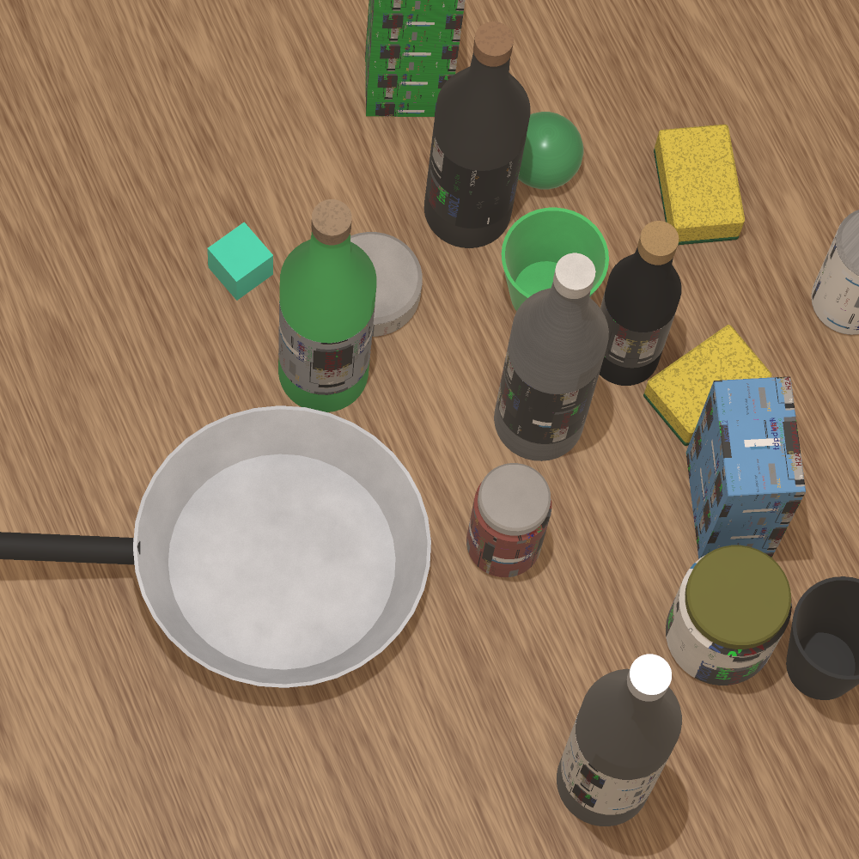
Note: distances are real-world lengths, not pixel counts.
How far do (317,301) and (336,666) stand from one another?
300mm

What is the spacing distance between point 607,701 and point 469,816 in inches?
9.52

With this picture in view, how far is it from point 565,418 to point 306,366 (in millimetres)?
214

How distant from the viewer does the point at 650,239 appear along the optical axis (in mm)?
2242

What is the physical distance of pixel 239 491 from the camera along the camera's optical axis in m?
2.39

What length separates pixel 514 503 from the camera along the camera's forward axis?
227.9 centimetres

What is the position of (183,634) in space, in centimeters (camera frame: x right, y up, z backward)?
(-19.7, -16.4, -232.0)

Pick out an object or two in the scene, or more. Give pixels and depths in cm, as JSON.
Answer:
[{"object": "bottle", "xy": [619, 743], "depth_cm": 211.8}, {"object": "pan", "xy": [271, 546], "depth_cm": 237.4}]

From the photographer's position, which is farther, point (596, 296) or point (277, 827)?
point (596, 296)

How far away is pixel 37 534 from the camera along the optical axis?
7.587 ft

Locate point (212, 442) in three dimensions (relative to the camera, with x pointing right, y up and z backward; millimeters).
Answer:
(-178, -11, -2375)

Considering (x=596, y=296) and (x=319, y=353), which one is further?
(x=596, y=296)

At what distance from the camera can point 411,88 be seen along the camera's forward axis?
2477mm

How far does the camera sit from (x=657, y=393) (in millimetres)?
2412

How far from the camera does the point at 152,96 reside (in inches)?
99.25

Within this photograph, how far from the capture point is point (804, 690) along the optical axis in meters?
2.34

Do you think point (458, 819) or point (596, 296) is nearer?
point (458, 819)

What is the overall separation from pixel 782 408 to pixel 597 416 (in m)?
0.21
